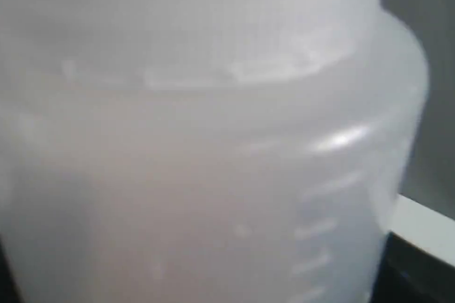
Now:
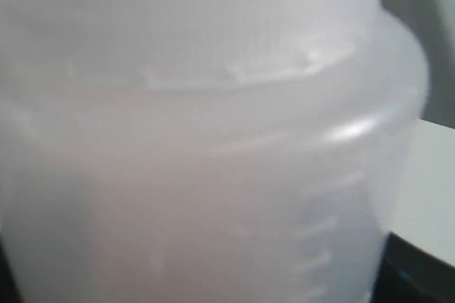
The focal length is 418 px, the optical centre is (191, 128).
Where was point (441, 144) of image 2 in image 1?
[438, 232]
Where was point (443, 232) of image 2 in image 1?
out of view
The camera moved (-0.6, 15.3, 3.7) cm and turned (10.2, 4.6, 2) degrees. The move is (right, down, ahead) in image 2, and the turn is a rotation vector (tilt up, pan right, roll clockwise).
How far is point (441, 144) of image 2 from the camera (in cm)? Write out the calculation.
Same point in image 1: (438, 232)
Lens distortion: small
Without the rotation = (438, 232) rotated by (-10.2, -4.6, -2) degrees = (412, 300)
Parallax in y = 300 - 144 = 156 px
Pixels from centre = 300 - 128 = 172 px
Depth = (focal length * move down - pixels from centre * move ahead) / parallax = (418 * 15.3 - 172 * 3.7) / 156 = (6395.4 - 636.4) / 156 = 5759 / 156 = 36.9 cm
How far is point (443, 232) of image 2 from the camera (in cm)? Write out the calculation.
Same point in image 1: out of view, so can't triangulate
Depth by eye ≈ 27.4 cm
